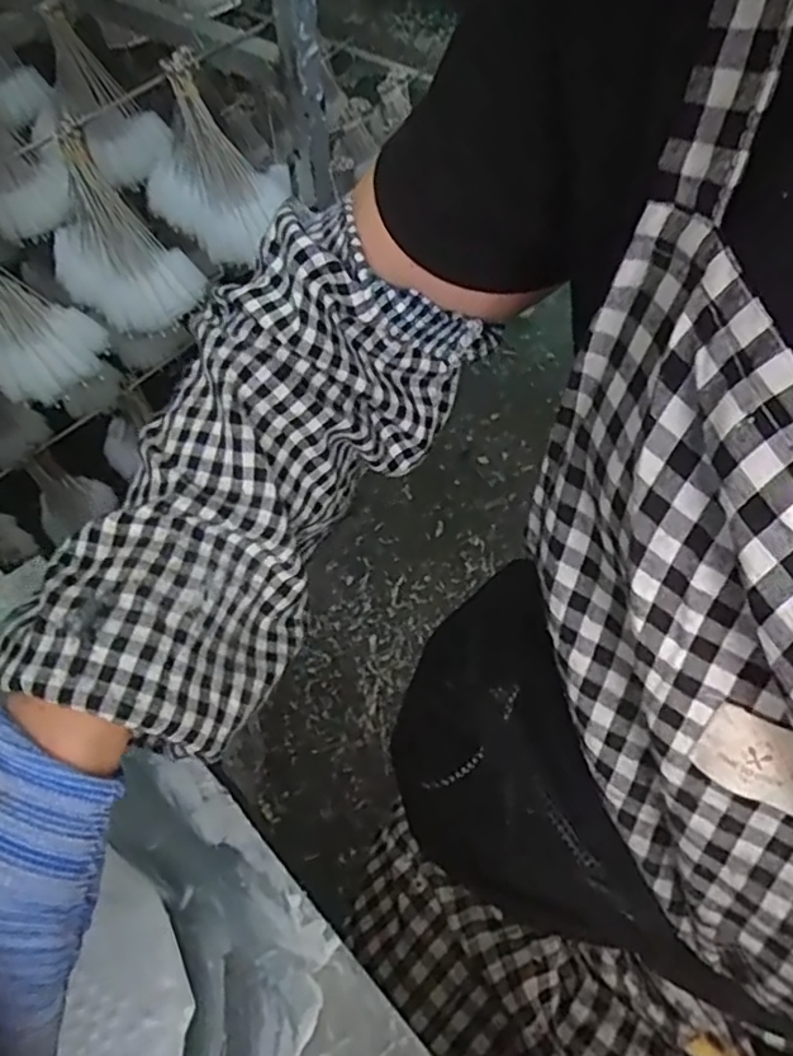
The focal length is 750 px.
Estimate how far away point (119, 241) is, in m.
0.75
